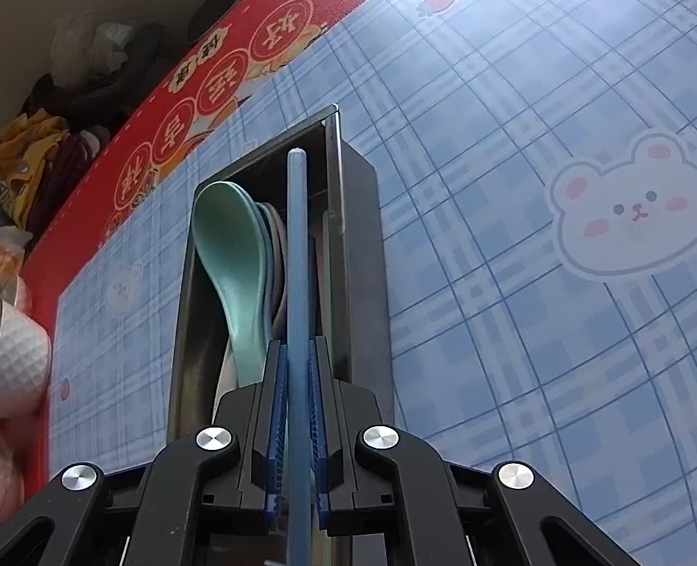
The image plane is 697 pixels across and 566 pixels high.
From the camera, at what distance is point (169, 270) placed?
288mm

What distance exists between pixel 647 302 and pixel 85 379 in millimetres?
398

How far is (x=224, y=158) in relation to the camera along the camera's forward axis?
0.292 metres

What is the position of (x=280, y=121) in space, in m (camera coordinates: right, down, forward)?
(-0.043, -0.105, 0.264)

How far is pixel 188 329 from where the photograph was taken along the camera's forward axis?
18.6 centimetres

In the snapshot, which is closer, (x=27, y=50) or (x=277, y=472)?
(x=277, y=472)

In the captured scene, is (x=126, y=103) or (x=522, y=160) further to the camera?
(x=126, y=103)

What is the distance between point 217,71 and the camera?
0.360 metres

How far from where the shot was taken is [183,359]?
18.0cm

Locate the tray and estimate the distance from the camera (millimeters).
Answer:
(362,278), 157 millimeters

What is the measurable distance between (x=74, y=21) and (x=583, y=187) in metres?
1.083

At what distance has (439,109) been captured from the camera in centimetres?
19.0

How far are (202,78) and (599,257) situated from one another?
0.391m

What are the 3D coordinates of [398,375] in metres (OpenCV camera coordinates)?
(0.020, 0.036, 0.163)

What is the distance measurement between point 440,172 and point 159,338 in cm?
20.8

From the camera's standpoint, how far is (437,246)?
0.171 m

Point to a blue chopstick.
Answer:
(296, 278)

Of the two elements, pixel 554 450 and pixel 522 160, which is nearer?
pixel 554 450

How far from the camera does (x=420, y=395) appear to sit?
155 millimetres
